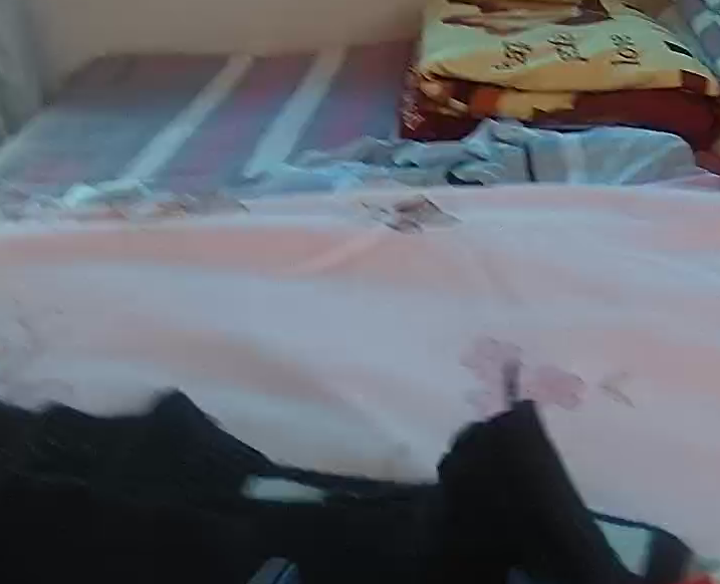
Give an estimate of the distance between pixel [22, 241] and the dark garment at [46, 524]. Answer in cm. Roughly 20.6 cm in a straight line.
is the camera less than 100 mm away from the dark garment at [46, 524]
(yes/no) No
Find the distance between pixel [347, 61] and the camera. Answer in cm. 157.6 cm, roughly.
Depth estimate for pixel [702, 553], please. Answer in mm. Pixel [702, 553] sits about 180 mm away.
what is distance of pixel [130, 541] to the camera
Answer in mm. Roughly 177 mm from the viewpoint.
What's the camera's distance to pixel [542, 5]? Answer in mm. Roughly 1423 mm.
